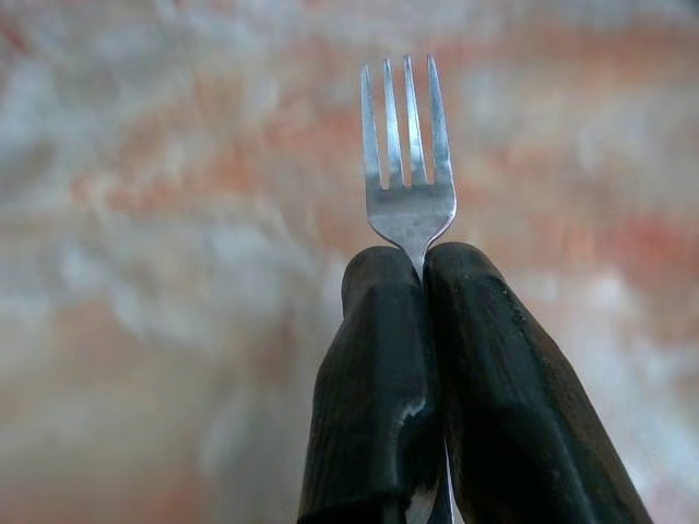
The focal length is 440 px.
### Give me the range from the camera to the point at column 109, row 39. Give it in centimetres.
39.2 centimetres

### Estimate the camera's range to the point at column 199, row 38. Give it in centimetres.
38.7 centimetres

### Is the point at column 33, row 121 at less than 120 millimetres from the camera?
nope

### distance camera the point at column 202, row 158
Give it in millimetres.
261 millimetres

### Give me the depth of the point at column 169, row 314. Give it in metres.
0.184 metres

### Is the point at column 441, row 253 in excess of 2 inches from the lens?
yep

